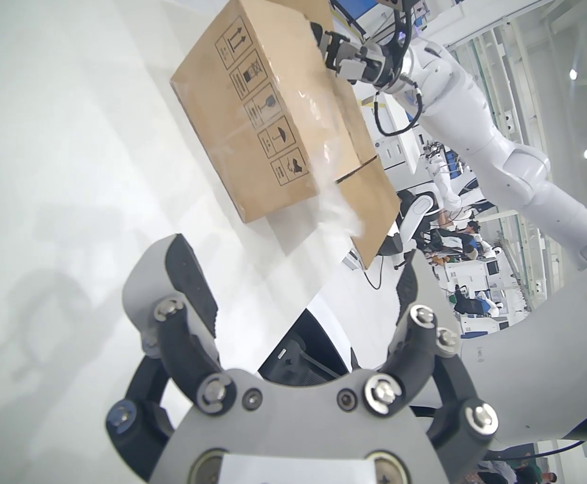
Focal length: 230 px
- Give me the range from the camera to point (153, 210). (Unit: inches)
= 10.8
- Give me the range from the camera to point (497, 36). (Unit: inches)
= 170.2
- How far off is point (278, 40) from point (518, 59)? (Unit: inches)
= 302.9
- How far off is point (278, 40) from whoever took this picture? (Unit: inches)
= 9.9
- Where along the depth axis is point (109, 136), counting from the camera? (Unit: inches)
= 9.9
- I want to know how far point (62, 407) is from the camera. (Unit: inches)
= 6.7
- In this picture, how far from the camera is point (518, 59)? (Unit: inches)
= 170.4
